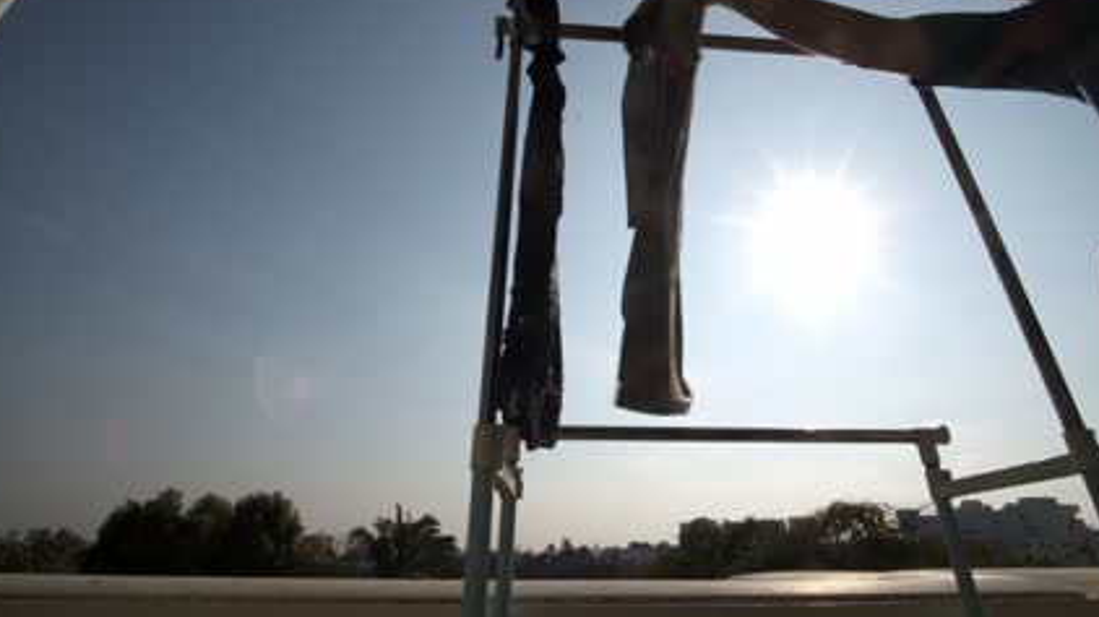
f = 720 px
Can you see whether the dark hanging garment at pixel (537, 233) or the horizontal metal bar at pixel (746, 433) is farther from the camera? The horizontal metal bar is the farther one.
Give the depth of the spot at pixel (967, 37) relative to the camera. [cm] About 102.3 centimetres.
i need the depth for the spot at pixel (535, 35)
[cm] That's 107.3 centimetres.
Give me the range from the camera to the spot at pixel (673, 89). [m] 1.098 metres or so.
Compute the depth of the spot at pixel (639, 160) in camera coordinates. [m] Roughly 1.096 metres from the viewpoint.
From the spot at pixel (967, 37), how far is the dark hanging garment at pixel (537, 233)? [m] I get 0.668 metres.
